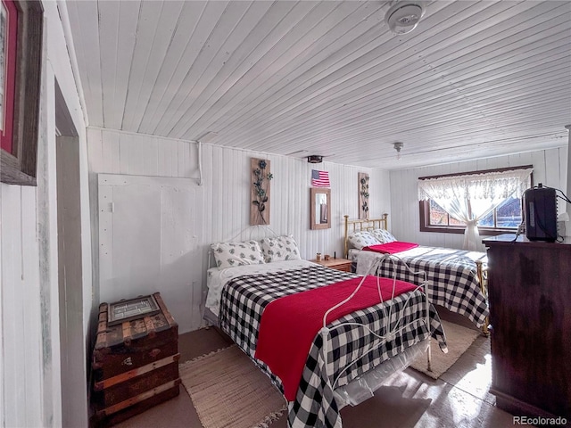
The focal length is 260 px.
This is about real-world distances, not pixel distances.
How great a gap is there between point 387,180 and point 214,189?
157 inches

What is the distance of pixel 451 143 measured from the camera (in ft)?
11.0

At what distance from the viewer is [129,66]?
5.08 ft

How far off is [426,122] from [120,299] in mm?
3619

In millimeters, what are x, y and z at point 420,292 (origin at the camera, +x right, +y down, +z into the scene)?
(1248, 721, 2377)

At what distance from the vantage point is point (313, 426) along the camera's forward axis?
4.80 ft

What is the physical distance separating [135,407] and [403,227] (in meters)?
5.30

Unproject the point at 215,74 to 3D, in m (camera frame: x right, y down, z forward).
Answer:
(-0.45, -0.89, 1.65)

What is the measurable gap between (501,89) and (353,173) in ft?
10.5

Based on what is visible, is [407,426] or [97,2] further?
[407,426]

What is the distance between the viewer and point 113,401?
181 centimetres

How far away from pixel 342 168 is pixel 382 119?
2.41 m

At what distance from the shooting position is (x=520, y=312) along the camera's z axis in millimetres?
1795

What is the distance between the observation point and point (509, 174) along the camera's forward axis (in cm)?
410

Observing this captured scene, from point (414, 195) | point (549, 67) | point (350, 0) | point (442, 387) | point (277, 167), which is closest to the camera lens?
point (350, 0)

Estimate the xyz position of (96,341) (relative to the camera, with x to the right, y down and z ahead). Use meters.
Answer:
(-1.40, 0.94, 1.91)

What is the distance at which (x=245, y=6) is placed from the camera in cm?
111

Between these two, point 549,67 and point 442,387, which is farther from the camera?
point 442,387

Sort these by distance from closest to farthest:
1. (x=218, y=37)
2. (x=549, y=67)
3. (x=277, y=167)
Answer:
(x=218, y=37)
(x=549, y=67)
(x=277, y=167)

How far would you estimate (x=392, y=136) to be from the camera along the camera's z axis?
3041mm

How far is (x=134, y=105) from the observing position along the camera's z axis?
2.13 m

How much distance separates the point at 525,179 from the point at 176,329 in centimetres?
515

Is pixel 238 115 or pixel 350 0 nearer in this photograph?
pixel 350 0
